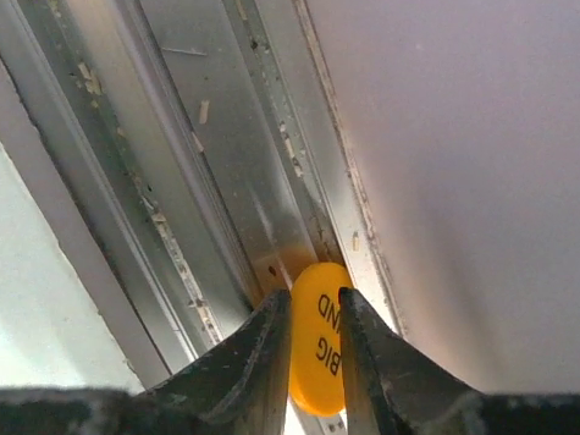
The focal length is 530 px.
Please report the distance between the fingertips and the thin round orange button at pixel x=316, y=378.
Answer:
2.4 cm.
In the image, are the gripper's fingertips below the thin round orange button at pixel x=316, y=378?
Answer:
No.
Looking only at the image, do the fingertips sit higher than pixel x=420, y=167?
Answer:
No.
